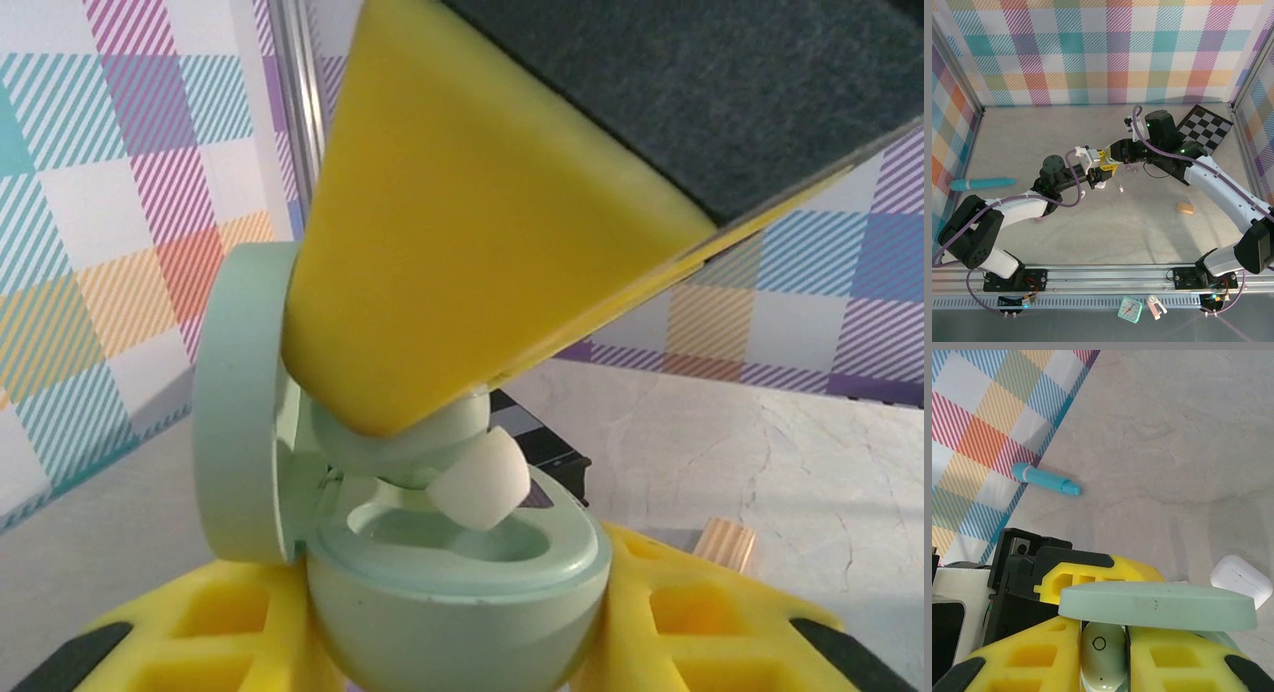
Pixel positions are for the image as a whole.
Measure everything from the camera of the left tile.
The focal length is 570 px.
| the mint green charging case at (455, 578) camera range | 57 millimetres |
| distance from camera to the point at (48, 395) | 497 millimetres |
| d(the point at (543, 535), the mint green charging case at (455, 578)) | 15 millimetres |
| closer one (the point at (176, 272), the point at (543, 535)) | the point at (543, 535) |
